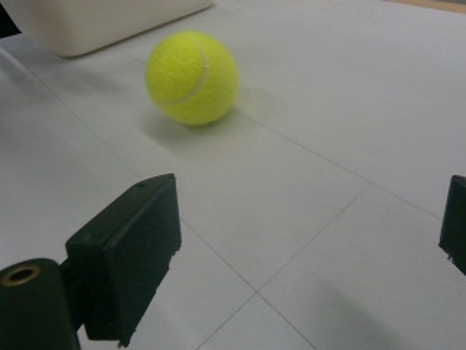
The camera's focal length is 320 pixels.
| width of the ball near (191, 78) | 0.064m |
